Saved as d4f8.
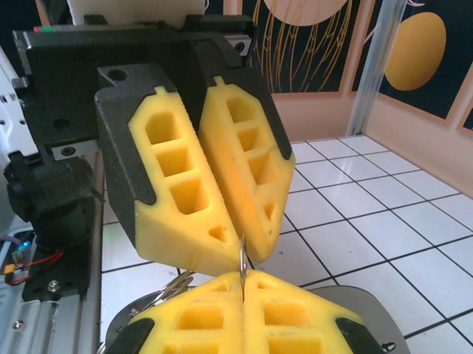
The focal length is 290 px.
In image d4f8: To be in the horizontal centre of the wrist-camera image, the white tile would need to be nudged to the left.
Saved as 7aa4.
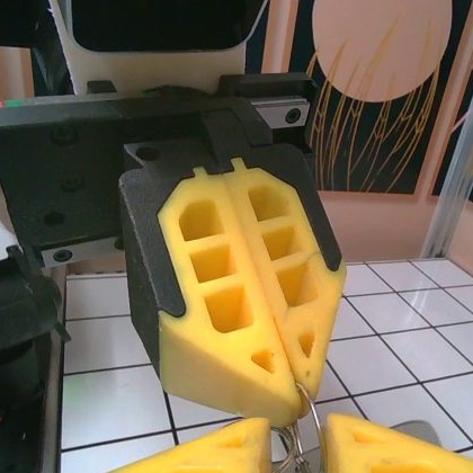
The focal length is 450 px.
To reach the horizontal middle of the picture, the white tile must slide right.
